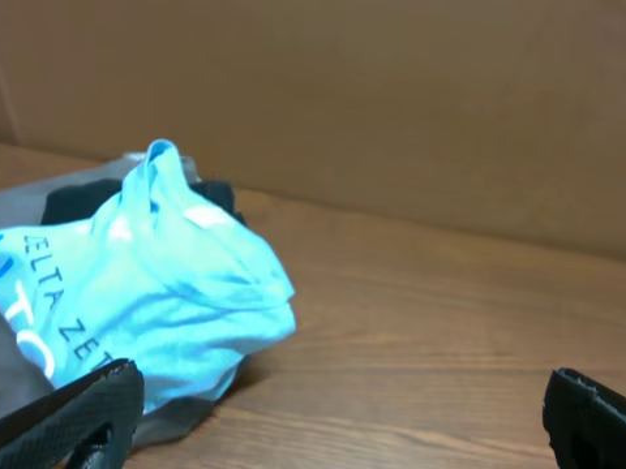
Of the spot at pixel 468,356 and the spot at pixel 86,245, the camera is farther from the spot at pixel 468,356.
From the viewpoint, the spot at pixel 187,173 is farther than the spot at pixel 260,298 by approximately 8.3 cm.
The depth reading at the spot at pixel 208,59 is 56.8 cm.
